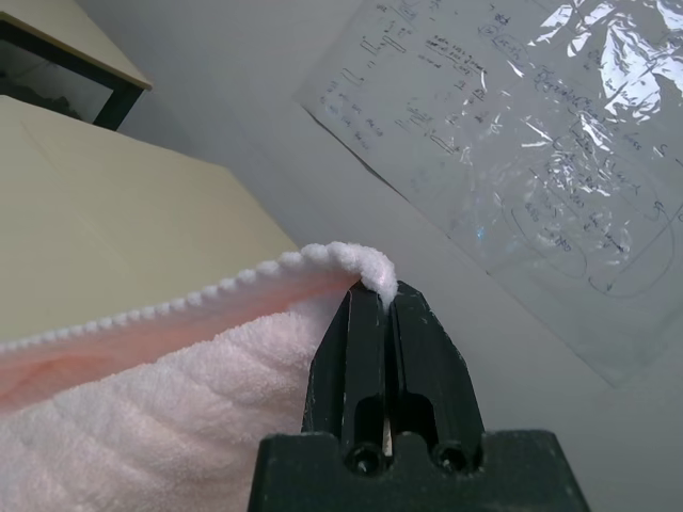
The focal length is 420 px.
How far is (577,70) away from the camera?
1201 mm

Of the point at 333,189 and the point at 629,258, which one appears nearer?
the point at 629,258

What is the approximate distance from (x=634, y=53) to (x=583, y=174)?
35.3 cm

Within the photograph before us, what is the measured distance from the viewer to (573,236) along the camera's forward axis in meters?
1.201

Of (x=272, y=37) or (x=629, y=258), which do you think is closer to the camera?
(x=629, y=258)

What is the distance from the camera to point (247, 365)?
0.123 metres

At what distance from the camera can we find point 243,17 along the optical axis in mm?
1555

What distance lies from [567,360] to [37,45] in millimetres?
1745

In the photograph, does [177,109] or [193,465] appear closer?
[193,465]

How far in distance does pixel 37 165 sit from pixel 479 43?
4.070 feet

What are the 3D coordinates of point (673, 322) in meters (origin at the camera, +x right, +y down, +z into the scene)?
(0.913, 0.178, 1.121)

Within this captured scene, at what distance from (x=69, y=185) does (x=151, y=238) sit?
0.424 ft

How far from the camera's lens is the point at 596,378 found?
118.2 cm

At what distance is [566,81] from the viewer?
3.974ft

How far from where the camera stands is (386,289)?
0.109m

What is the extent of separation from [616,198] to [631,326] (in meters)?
0.360

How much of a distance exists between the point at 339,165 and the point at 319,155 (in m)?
0.086

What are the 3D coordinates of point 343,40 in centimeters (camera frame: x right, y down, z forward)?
(2.3, -74.6, 143.2)

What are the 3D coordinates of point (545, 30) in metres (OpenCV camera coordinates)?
(0.621, -0.672, 1.227)

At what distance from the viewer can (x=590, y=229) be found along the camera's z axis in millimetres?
1187

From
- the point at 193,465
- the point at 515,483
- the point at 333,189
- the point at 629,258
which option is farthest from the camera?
the point at 333,189

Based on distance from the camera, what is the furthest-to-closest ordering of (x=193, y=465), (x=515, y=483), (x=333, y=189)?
(x=333, y=189)
(x=193, y=465)
(x=515, y=483)

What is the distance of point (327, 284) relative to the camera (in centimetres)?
12.1
